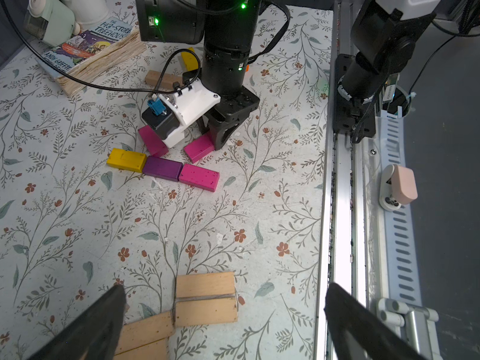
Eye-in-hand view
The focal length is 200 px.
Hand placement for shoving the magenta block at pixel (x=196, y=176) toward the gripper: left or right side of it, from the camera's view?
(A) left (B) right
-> A
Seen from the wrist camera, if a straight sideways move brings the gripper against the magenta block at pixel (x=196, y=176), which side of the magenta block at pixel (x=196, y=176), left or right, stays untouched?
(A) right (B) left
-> B
